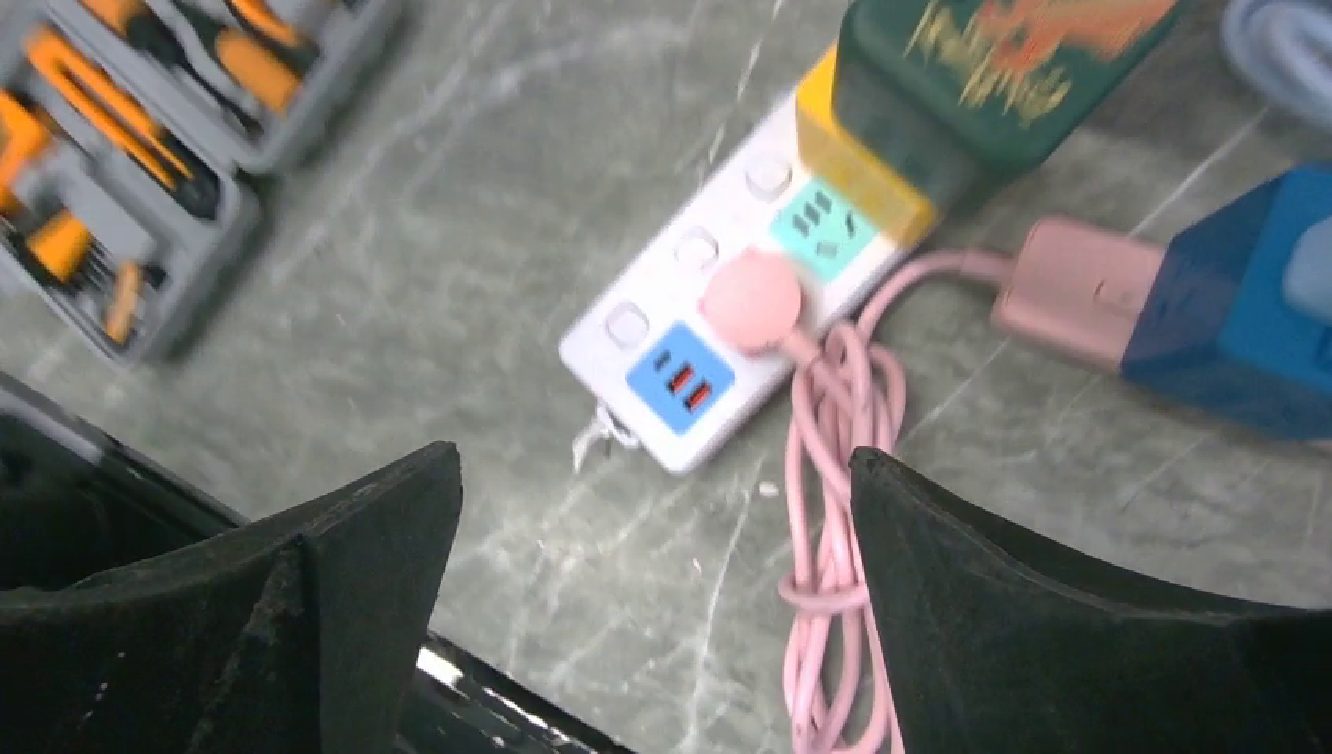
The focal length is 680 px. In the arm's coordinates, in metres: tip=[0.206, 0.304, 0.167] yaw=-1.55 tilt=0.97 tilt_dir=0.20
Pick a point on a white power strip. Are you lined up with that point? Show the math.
White power strip: pixel (691, 336)
Where the gripper would land if lowered straight down: (759, 442)
Gap right in the picture ≈ -0.022 m
Gap up in the picture ≈ 0.043 m
Picture right, in the arm's axes = (cos(yaw), sin(yaw)) = (cos(-1.55), sin(-1.55)) = (0.021, -1.000)
Picture up, in the arm's axes = (-sin(yaw), cos(yaw)) = (1.000, 0.021)
Move = gap right * picture right + gap up * picture up = -0.022 * (0.021, -1.000) + 0.043 * (1.000, 0.021) = (0.043, 0.023) m
New position = tip + move = (0.206, 0.304) + (0.043, 0.023) = (0.249, 0.327) m
Length of the move = sqrt(0.043^2 + 0.023^2) = 0.049 m
Lined up (within 0.02 m)? 0.049 >= 0.02, so no
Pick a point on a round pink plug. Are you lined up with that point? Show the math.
Round pink plug: pixel (751, 302)
Where the gripper would land if lowered straight down: (759, 442)
Gap right in the picture ≈ 0.004 m
Gap up in the picture ≈ 0.054 m
Picture right, in the arm's axes = (cos(yaw), sin(yaw)) = (cos(-1.55), sin(-1.55)) = (0.021, -1.000)
Picture up, in the arm's axes = (-sin(yaw), cos(yaw)) = (1.000, 0.021)
Move = gap right * picture right + gap up * picture up = 0.004 * (0.021, -1.000) + 0.054 * (1.000, 0.021) = (0.054, -0.003) m
New position = tip + move = (0.206, 0.304) + (0.054, -0.003) = (0.260, 0.301) m
Length of the move = sqrt(0.054^2 + (-0.003)^2) = 0.054 m
Lined up (within 0.02 m)? 0.054 >= 0.02, so no
